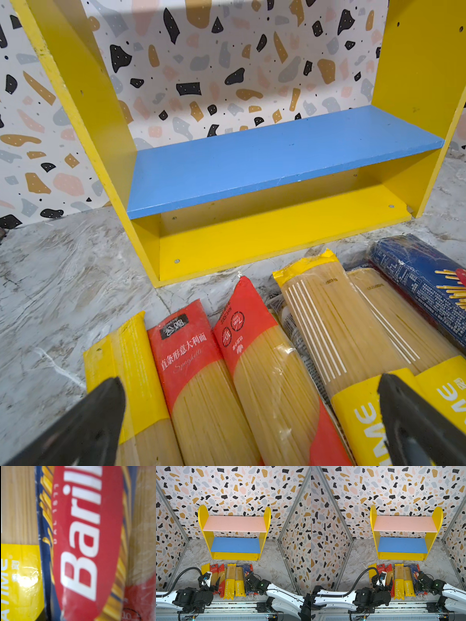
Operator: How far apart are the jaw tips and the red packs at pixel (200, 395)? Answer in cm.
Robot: 22.7
